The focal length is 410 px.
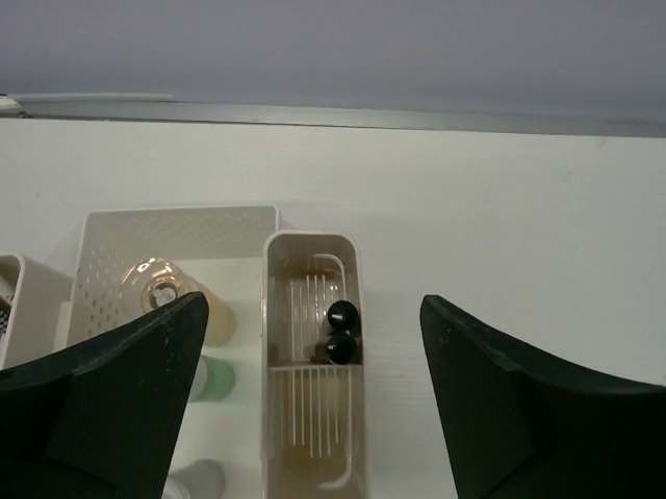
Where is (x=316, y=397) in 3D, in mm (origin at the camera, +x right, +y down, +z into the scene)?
(-6, 67, 191)

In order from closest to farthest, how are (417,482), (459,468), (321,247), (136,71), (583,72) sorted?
(459,468)
(321,247)
(417,482)
(583,72)
(136,71)

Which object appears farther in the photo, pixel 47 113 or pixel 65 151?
pixel 47 113

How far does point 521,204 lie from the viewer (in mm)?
353

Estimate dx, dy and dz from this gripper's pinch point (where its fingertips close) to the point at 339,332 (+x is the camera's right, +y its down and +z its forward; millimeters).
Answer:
(10, 18, 36)

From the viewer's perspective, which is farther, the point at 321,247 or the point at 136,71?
the point at 136,71

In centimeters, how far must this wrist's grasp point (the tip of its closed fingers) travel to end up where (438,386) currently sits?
5.2

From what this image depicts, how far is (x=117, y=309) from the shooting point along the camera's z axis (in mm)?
272

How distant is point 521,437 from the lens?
0.074 meters

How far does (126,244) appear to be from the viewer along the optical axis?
0.897 ft

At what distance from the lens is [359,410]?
180 millimetres

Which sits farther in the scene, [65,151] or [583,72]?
[65,151]

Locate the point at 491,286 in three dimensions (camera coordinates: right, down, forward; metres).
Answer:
(0.132, 0.025, 0.329)

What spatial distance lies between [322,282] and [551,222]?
245 mm

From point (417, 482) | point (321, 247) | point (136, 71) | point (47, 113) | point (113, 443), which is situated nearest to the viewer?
point (113, 443)

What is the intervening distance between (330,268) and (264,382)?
61 mm

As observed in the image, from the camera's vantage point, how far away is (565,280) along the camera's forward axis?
330mm

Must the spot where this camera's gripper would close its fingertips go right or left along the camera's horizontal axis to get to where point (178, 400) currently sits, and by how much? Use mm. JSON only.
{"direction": "left", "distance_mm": 41}

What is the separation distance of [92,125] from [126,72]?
0.061m

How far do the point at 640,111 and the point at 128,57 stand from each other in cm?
48.2

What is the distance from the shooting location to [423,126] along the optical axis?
1.279 ft

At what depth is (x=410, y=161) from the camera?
14.52 inches

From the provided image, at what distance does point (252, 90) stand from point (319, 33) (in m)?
0.099

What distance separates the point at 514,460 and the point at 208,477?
0.877ft

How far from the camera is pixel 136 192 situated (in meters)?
0.363

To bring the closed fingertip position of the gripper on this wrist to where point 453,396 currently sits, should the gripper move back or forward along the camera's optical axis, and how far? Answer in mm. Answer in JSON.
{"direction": "back", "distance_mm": 36}

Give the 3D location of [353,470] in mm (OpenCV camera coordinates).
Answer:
(11, 94, 177)
